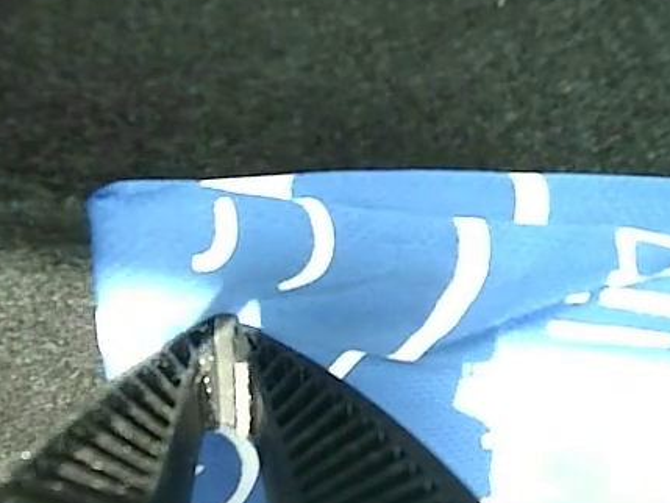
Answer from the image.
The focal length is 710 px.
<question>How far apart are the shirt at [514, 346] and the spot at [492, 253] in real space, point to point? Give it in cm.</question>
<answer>2.0 cm.</answer>
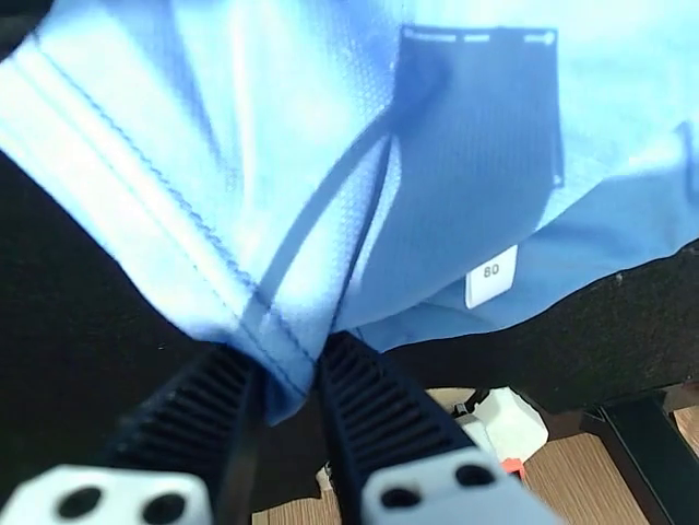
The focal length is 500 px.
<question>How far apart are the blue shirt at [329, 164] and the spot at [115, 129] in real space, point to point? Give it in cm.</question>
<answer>4.8 cm.</answer>
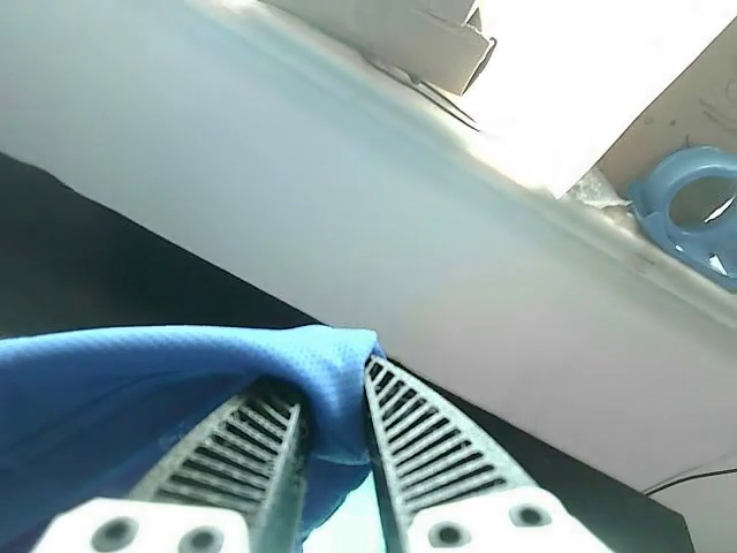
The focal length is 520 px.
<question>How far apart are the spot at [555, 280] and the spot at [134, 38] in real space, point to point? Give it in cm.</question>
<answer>43.9 cm.</answer>
